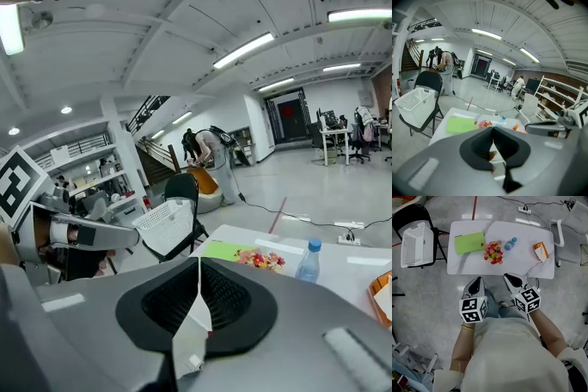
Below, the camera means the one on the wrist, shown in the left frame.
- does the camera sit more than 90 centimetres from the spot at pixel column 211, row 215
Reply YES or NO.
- YES
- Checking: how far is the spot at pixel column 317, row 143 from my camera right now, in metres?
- Looks like 2.127 metres.
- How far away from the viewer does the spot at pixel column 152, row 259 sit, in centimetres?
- Looks like 134.8 centimetres.
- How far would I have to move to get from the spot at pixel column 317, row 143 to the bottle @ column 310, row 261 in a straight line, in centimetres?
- About 336.4 centimetres apart.
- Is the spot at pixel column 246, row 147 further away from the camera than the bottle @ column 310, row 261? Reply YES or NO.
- YES
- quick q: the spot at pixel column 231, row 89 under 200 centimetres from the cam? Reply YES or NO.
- NO
